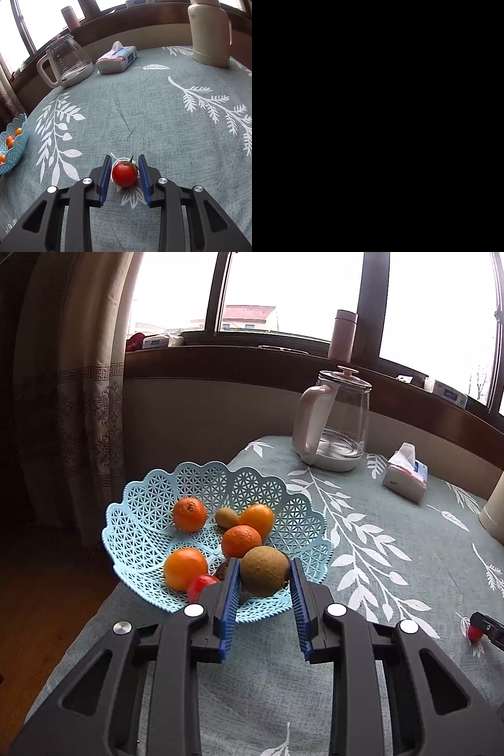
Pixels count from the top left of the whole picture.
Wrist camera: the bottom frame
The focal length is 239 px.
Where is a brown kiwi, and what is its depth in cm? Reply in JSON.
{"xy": [264, 570], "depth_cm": 10.8}
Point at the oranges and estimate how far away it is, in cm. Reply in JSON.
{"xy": [241, 539], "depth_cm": 22.3}
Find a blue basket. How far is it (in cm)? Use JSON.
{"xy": [141, 523], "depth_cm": 23.1}
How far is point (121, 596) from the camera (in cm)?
18.7
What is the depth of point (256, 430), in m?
0.708
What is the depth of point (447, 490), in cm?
48.6
